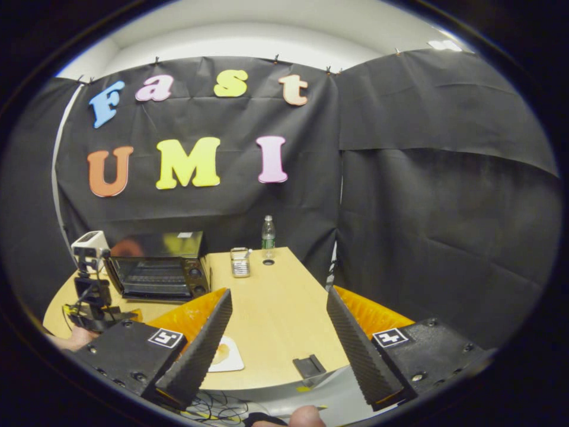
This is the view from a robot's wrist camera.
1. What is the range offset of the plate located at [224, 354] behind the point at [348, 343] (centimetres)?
22.7
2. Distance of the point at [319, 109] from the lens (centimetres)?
106.0
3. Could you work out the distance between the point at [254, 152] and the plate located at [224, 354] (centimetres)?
104.1
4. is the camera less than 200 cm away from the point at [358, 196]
yes
